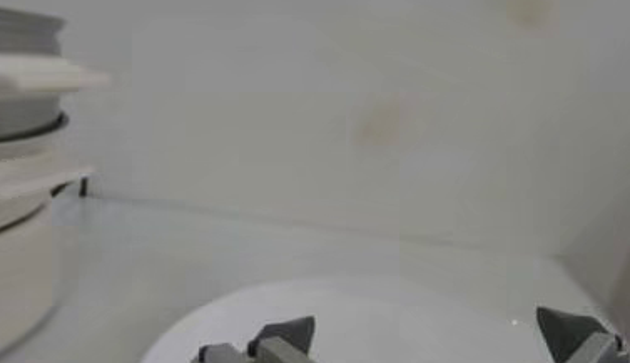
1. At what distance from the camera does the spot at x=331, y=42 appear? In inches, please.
26.6 in
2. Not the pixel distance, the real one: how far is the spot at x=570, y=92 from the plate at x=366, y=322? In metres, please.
0.404 m
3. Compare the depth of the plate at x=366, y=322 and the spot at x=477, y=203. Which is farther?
the spot at x=477, y=203
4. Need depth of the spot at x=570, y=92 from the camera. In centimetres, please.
65.2 cm
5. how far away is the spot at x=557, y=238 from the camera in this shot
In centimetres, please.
69.0 cm
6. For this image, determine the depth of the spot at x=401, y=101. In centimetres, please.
68.0 cm
